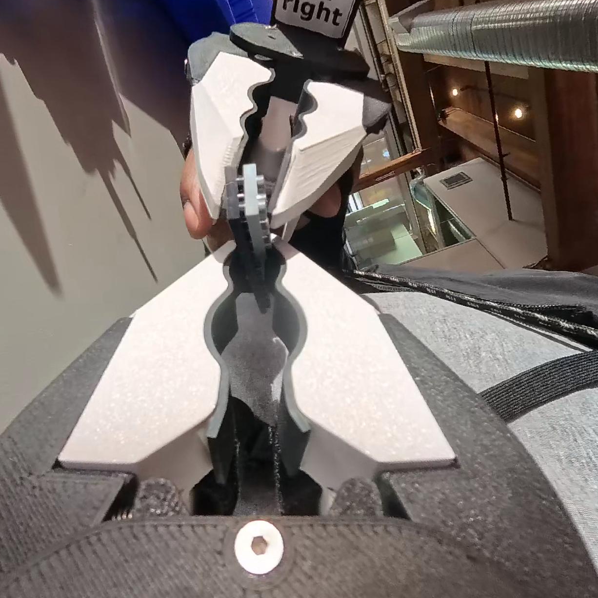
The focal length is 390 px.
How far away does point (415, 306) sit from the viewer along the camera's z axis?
9.72 inches

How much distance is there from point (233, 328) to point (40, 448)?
0.055m

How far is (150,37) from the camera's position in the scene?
0.306 m

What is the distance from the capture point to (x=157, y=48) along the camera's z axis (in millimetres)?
317

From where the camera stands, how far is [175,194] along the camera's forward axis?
25.8 centimetres

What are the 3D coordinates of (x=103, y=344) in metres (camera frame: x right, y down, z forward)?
(-0.044, 0.010, 0.083)

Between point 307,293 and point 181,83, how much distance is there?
1.114 ft

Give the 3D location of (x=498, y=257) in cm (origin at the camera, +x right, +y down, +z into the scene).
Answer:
(233.2, -52.8, 495.9)

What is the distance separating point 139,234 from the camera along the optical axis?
0.639ft

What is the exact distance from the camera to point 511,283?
0.290m

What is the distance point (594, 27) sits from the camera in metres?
2.301

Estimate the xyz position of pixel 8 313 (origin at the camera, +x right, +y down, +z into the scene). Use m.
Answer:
(-0.087, 0.004, 0.109)

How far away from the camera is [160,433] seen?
67mm

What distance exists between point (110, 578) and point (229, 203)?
78 millimetres

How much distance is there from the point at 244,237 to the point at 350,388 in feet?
0.175

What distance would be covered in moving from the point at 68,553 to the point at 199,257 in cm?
22.7

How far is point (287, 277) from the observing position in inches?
4.29
